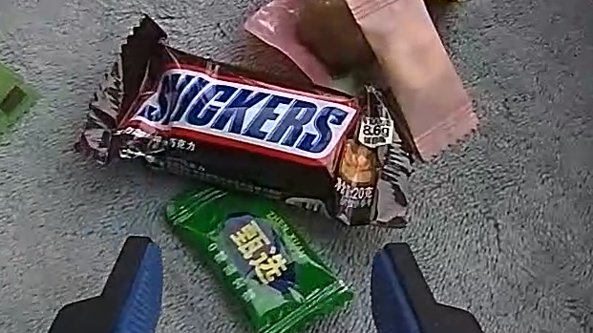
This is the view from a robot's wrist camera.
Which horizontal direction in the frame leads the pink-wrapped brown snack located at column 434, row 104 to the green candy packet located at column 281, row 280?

left

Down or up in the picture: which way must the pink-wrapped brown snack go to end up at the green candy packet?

down

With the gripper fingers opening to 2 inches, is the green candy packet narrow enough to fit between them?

yep

